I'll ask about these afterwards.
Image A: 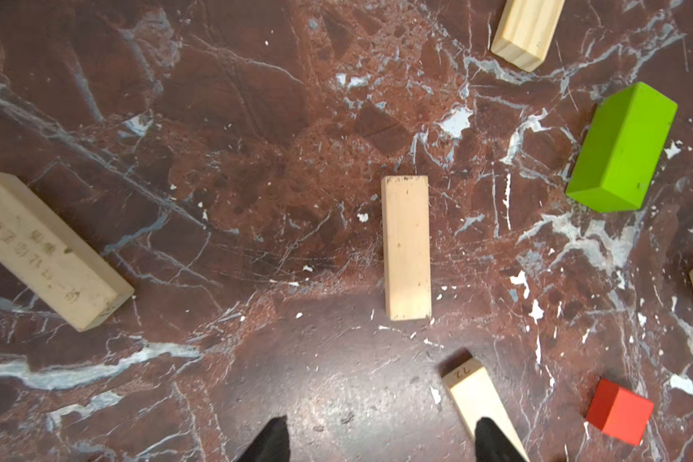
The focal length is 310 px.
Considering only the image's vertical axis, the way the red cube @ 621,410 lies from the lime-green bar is down.
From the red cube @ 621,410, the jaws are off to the left as seen in the photo.
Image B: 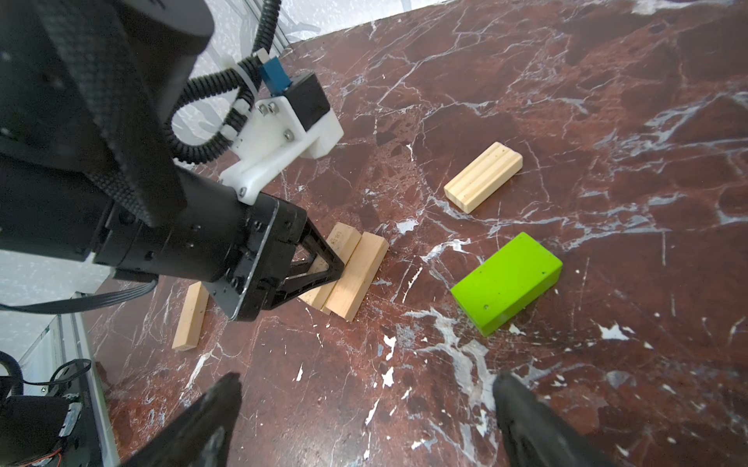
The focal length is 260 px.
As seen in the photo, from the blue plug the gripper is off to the right.
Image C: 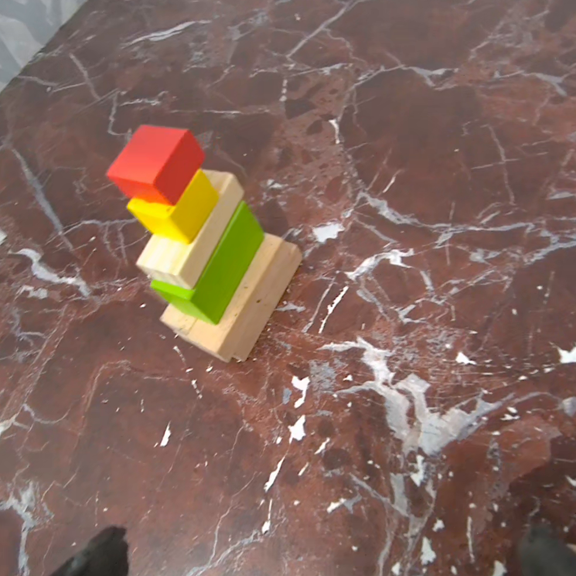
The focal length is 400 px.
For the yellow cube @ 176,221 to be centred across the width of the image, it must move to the right.
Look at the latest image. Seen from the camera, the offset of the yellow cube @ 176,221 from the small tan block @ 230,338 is 16 mm left, 53 mm up and 42 mm back.
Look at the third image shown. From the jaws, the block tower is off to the left as seen in the photo.
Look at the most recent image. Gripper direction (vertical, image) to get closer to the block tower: up.
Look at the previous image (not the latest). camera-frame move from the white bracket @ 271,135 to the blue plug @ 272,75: 4 mm right, 31 mm up and 11 mm back
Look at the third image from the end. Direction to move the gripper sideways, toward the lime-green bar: right.
